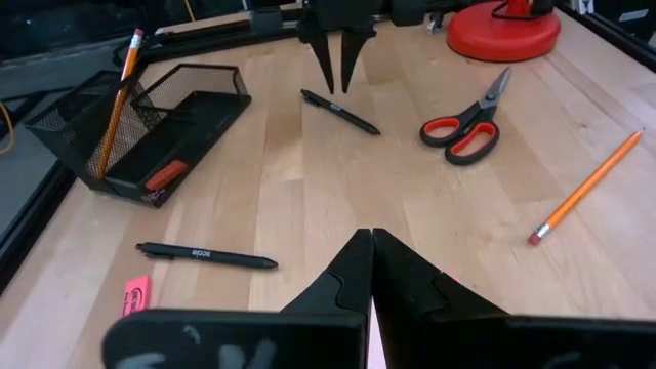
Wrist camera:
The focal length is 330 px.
nearer to lens (the loose pencil at pixel [587, 190] / the black pen at pixel [338, 111]) ... The loose pencil.
farther object (the pink eraser at pixel [135, 295] | the point at [509, 22]) ... The point at [509, 22].
the point at [99, 79] camera distance ... 14.4 inches.
the point at [284, 17] z-depth ... 13.7 inches.
nearer to lens (the point at [502, 258] / the orange pencil at pixel [117, 103]) ... The point at [502, 258].
the point at [341, 140] distance from viewpoint ... 15.2 inches.
d(the pink eraser at pixel [135, 295], the orange pencil at pixel [117, 103]) ... 8.4 inches.
measured depth of the point at [158, 41] ... 24.7 inches.
